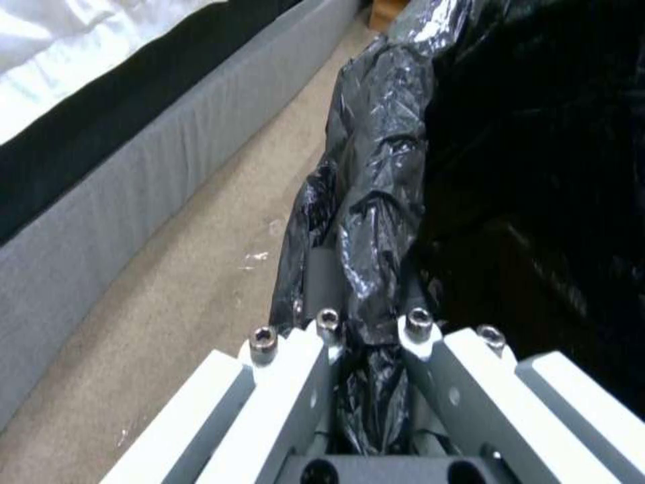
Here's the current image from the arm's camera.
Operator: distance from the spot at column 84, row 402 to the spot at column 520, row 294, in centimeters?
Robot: Approximately 54.5 cm.
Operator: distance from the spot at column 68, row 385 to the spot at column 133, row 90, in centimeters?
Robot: Approximately 32.9 cm.
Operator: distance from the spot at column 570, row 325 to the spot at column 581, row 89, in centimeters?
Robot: Approximately 11.6 cm.
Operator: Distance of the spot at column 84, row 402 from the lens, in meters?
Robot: The spot at column 84, row 402 sits about 0.457 m away.
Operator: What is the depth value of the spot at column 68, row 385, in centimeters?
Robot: 46.3 cm or so.
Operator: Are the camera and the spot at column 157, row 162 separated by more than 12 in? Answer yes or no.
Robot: yes
